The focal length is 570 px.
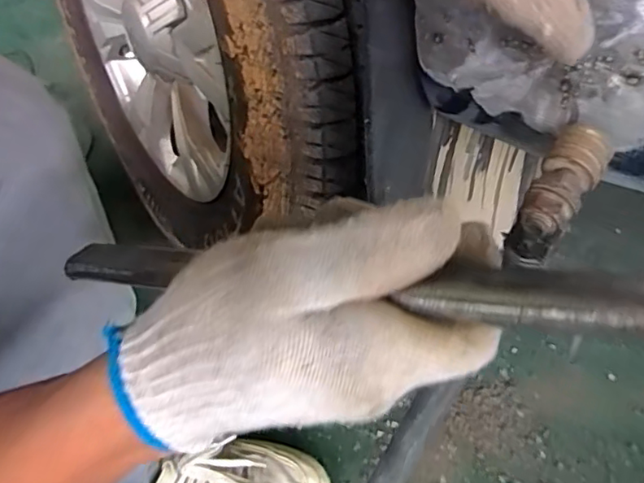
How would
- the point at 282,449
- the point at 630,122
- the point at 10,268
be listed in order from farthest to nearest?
the point at 282,449 → the point at 10,268 → the point at 630,122

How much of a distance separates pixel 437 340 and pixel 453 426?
1.789 feet

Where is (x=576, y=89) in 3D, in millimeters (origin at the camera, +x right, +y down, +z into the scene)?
(109, -66, 235)

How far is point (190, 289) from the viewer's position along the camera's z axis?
20.2 centimetres

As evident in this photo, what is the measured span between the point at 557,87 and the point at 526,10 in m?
0.054

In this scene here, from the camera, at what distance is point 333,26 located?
1.333 feet

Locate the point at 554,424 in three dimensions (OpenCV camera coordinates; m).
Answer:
(0.279, 0.215, 0.698)

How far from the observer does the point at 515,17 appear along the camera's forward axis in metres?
0.201

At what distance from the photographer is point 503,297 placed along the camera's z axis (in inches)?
7.26

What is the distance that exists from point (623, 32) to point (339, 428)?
557 millimetres

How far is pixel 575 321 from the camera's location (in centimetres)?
17.3

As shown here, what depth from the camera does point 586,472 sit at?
25.74 inches

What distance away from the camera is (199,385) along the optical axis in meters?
0.198

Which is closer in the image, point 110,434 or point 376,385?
point 376,385

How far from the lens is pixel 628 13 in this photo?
203 mm

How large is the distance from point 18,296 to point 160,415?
0.201m

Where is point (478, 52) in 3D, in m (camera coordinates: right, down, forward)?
(0.074, -0.090, 0.258)

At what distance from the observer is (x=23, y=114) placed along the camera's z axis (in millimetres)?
301

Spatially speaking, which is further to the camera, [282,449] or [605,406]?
[605,406]

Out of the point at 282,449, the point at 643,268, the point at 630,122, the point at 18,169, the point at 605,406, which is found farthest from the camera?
the point at 643,268

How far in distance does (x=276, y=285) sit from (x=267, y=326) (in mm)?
13

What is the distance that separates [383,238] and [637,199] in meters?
0.966

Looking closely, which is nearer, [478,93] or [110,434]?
[110,434]
